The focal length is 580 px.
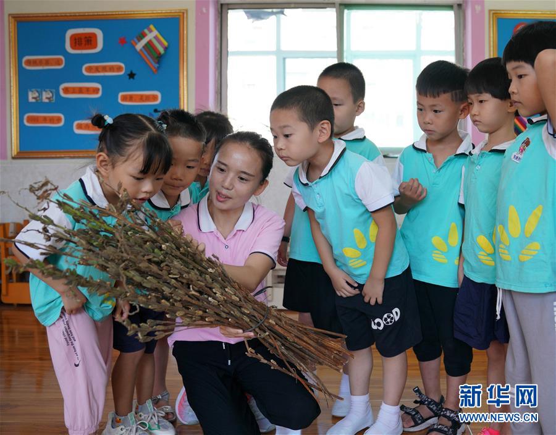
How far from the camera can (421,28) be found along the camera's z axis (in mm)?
4488

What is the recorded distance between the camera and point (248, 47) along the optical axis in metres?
4.55

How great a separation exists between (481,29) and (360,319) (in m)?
3.10

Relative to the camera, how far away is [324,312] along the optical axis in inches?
82.0

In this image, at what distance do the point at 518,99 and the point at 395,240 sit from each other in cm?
57

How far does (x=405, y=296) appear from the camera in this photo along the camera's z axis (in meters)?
1.89

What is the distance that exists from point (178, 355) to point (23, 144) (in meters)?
3.33

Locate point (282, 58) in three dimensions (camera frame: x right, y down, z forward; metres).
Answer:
(0.03, -1.25, 4.53)

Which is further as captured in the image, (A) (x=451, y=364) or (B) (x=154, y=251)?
(A) (x=451, y=364)

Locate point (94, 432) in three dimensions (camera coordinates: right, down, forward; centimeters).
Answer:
(-53, 63, 168)

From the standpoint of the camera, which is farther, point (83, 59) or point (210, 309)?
point (83, 59)

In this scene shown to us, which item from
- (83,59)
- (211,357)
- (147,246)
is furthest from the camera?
(83,59)

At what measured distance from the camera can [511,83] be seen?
5.19ft

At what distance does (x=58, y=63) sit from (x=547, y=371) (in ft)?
13.5

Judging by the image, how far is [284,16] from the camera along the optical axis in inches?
177

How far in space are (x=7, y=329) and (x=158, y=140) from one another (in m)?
2.42

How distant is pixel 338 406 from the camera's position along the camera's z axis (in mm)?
2129

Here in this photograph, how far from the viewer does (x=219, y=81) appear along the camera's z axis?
4523 millimetres

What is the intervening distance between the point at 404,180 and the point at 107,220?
1022 millimetres

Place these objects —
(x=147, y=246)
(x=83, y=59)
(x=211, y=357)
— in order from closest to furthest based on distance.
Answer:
(x=147, y=246) < (x=211, y=357) < (x=83, y=59)

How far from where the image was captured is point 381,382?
2451 millimetres

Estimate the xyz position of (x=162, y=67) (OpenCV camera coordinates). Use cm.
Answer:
(-87, -114, 436)
